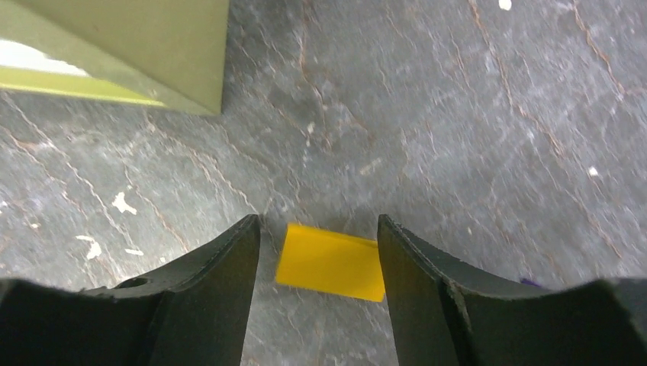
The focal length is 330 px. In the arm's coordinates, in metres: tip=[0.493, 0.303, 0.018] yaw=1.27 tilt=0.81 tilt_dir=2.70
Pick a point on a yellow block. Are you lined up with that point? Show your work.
Yellow block: pixel (329, 263)
Spot straight below the gripper: (316, 217)
Error right in the image ~ 0.004 m
Error up in the image ~ -0.021 m
Image right, in the arm's axes = (cos(yaw), sin(yaw)) = (cos(1.27), sin(1.27)) = (0.296, 0.955)
Image up, in the arm's axes = (-sin(yaw), cos(yaw)) = (-0.955, 0.296)
Move = error right * image right + error up * image up = 0.004 * (0.296, 0.955) + (-0.021) * (-0.955, 0.296) = (0.021, -0.002) m
Goal = tip + move = (0.493, 0.303) + (0.021, -0.002) = (0.514, 0.301) m
Distance to move = sqrt(0.021**2 + (-0.002)**2) = 0.021 m
Lined up (within 0.02 m)? 0.021 >= 0.02, so no
